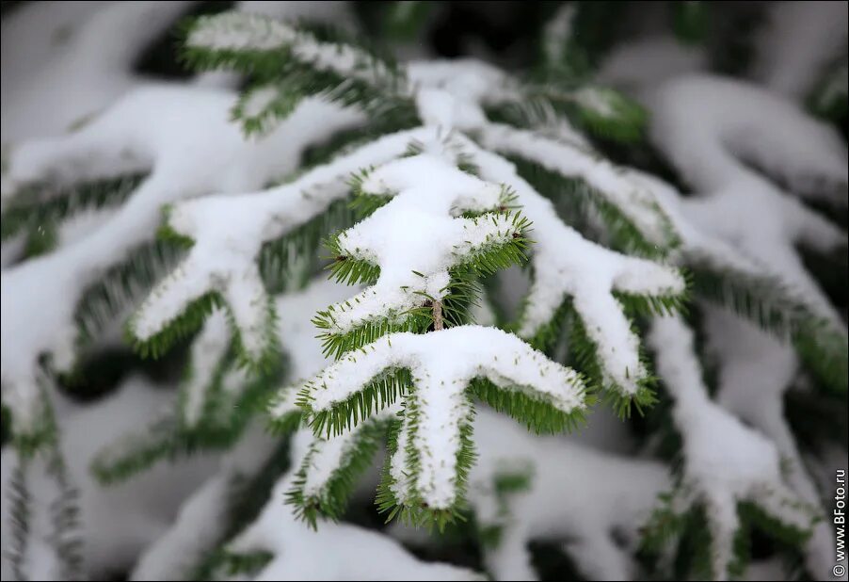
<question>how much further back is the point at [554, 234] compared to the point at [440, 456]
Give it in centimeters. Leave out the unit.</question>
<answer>15.7</answer>
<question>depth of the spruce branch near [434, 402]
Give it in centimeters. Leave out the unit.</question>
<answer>39.9</answer>
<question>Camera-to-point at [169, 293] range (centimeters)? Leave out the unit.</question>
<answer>54.6</answer>
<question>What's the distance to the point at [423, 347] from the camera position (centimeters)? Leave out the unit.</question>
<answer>40.6</answer>
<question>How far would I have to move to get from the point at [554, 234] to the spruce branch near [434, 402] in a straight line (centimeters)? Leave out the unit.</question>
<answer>18.9</answer>
